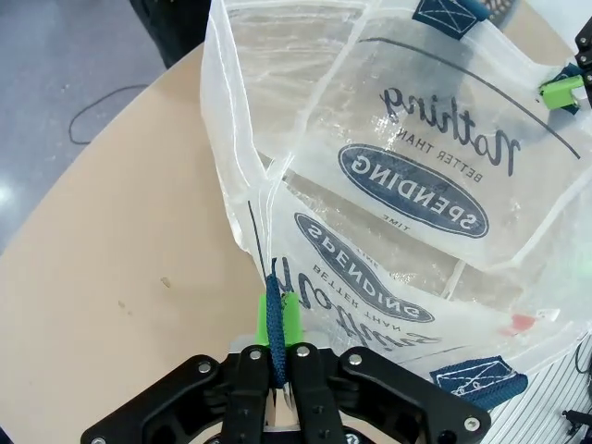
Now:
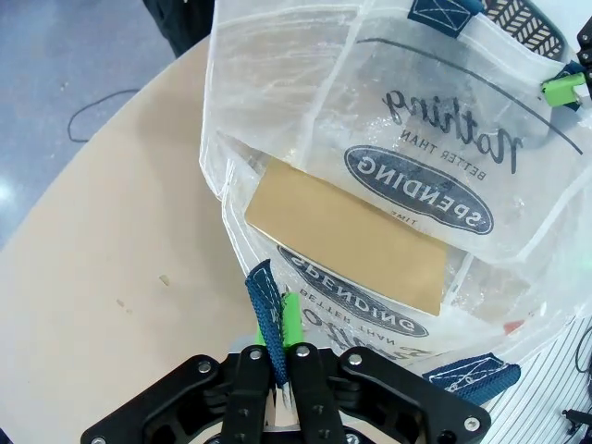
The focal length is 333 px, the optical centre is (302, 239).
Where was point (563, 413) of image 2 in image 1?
[563, 413]
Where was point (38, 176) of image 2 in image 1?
[39, 177]
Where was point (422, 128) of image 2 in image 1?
[419, 127]
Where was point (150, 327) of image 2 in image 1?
[150, 329]
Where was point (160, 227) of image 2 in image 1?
[160, 229]
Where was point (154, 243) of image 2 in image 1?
[154, 245]
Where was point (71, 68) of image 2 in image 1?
[72, 70]
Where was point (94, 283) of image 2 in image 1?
[95, 285]
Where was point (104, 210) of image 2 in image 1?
[105, 212]
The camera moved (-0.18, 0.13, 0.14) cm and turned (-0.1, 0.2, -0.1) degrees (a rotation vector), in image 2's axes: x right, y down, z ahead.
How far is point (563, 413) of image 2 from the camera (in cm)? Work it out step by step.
In image 1: (563, 413)
Lens distortion: too large to triangulate
Depth by eye ≈ 37.9 cm
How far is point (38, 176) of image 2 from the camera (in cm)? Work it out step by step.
In image 1: (39, 177)
Lens distortion: too large to triangulate
Depth by eye ≈ 120.1 cm
